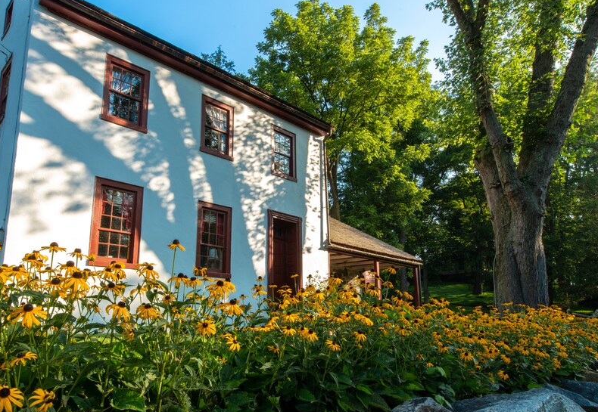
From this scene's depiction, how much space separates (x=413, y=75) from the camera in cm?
2022

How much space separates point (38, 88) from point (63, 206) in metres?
2.12

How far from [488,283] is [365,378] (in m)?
35.6

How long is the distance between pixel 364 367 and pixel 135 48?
801cm

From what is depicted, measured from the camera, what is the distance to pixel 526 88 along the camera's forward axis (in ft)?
36.4

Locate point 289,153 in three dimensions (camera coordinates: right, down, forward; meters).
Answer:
(-0.33, -1.44, 12.25)

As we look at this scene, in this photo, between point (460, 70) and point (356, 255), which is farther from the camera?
point (356, 255)

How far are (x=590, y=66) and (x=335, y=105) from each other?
11.5 meters

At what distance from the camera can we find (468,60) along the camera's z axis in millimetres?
10467

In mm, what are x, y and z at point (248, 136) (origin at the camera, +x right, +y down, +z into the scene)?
(-1327, -1745, 10966)

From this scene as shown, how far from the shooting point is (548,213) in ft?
100

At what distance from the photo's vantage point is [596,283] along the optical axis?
26.7 meters

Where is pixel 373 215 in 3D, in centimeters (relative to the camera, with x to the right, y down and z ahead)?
(383, 55, 2381)

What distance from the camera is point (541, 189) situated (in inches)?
389

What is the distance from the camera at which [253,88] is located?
1112 centimetres

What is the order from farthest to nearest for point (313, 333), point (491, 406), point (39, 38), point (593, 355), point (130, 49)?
point (130, 49), point (39, 38), point (593, 355), point (491, 406), point (313, 333)

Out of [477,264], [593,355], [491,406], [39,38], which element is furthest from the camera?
[477,264]

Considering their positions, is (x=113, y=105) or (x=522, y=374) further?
(x=113, y=105)

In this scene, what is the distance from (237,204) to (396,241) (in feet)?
63.0

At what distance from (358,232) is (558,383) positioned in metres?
12.0

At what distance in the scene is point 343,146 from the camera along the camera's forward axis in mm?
20261

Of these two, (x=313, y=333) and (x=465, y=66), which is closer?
(x=313, y=333)

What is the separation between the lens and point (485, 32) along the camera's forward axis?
10.2 metres
